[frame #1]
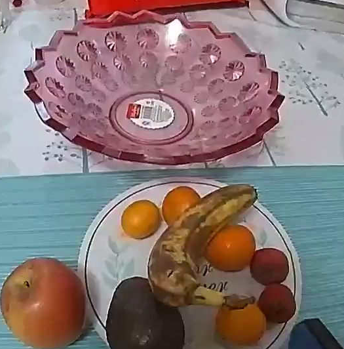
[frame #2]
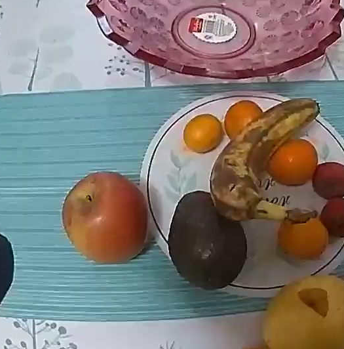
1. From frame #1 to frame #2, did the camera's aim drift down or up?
down
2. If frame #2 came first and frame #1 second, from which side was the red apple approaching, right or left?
right
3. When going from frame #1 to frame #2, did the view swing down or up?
down
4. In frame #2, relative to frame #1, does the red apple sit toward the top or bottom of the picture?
top
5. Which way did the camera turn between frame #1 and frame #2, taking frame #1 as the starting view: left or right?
left
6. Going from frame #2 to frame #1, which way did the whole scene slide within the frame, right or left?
left
